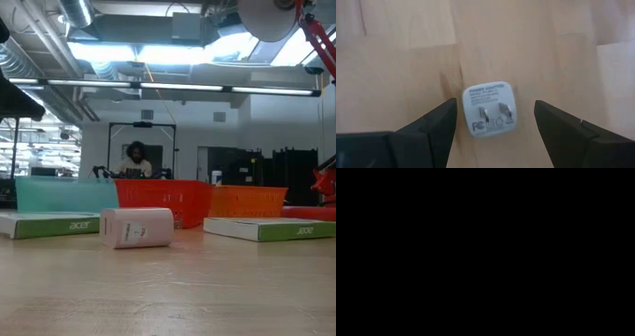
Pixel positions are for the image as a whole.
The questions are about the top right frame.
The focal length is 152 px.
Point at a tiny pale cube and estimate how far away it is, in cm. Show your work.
Location: (489, 108)
Edge pixels: (464, 114), (515, 103)
Span in pixels = sqrt((515 - 464)^2 + (114 - 103)^2) = 52 px
Real span ≈ 3.2 cm
Depth = focal length * real span / span in pixels = 152 * 3.2 / 52 = 9.4 cm
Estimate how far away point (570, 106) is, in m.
0.14
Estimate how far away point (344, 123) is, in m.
0.11
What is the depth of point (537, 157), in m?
0.14
